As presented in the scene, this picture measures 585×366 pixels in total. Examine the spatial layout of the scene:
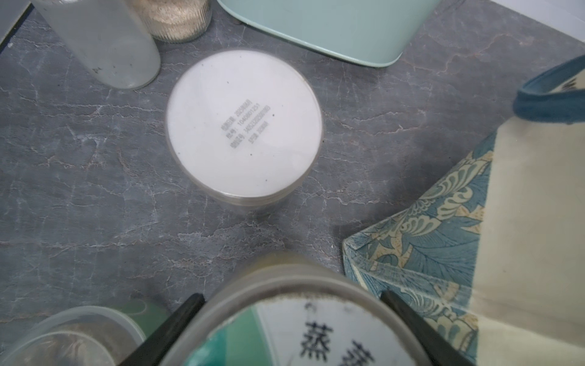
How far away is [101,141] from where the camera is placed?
0.622 ft

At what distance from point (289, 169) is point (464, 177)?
15.2 centimetres

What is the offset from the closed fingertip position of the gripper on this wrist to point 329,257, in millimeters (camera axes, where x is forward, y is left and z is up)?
(105, -38, -16)

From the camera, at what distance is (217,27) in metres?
0.235

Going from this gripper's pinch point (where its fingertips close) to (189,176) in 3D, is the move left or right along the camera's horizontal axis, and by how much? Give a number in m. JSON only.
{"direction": "left", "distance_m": 0.050}

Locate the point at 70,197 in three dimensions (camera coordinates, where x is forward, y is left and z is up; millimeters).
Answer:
(176, 190, -10)

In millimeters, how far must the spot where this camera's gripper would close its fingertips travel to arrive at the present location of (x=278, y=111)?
92

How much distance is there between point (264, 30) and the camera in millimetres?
222

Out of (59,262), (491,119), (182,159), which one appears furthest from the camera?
(491,119)

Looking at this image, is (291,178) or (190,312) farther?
(291,178)

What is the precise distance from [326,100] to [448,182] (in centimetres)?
14.5

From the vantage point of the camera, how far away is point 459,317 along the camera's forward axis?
0.124m

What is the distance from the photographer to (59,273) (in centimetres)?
16.4

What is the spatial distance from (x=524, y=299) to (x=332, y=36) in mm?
237

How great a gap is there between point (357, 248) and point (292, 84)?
146mm

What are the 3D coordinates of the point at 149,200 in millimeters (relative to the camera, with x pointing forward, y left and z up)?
(186, 128, -13)

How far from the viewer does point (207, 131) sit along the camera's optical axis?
10.6 cm

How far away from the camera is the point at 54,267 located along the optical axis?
6.47 inches

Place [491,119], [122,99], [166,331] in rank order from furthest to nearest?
[491,119]
[122,99]
[166,331]

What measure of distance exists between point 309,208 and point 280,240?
42 mm

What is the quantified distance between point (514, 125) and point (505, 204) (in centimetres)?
7.3

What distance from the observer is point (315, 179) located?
0.215m

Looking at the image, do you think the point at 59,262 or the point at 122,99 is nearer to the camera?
the point at 59,262

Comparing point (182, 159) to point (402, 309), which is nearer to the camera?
point (402, 309)

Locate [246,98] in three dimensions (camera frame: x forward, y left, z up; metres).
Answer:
(0.114, 0.024, 0.045)

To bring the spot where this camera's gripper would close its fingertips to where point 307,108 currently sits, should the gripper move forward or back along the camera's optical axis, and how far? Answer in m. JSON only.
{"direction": "forward", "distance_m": 0.024}

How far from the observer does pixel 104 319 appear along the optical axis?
4.65 inches
